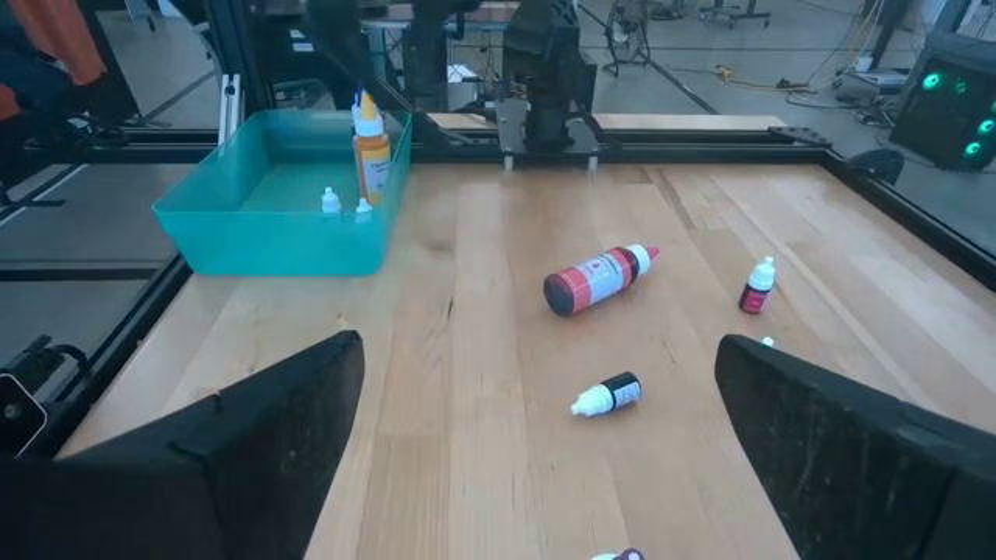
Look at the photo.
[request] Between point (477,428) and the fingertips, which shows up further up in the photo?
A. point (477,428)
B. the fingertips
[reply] B
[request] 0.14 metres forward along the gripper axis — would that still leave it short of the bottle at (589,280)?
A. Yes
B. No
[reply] A
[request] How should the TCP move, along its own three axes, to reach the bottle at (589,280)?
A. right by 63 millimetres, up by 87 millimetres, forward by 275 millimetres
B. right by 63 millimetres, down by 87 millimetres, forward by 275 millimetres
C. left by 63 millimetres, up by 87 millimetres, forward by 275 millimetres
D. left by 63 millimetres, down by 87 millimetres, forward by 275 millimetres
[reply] B
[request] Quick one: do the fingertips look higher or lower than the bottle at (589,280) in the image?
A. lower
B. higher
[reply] A
